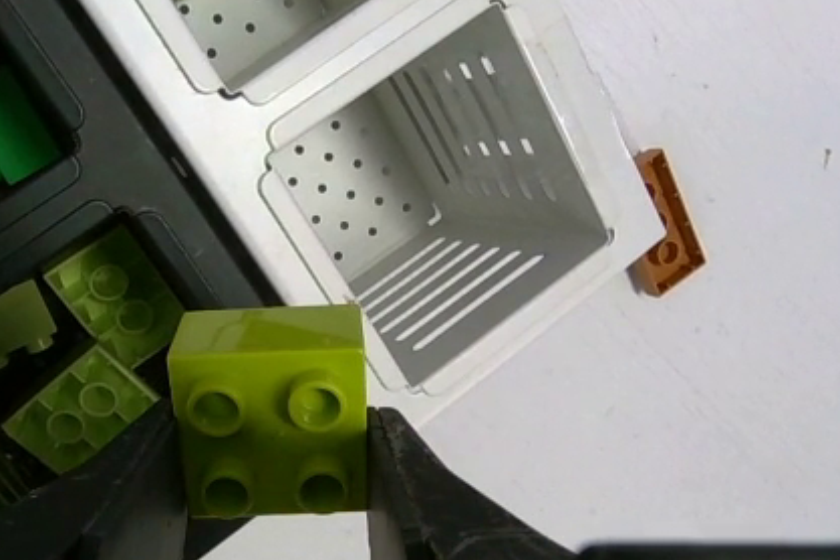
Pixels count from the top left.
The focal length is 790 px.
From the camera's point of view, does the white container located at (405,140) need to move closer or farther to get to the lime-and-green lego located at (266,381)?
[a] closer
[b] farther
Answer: [a] closer
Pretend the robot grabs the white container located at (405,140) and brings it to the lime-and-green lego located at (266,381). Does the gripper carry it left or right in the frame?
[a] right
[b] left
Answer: [b] left
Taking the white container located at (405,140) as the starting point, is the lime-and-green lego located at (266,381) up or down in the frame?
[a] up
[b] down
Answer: [b] down
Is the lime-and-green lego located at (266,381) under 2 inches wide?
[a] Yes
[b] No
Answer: [a] Yes
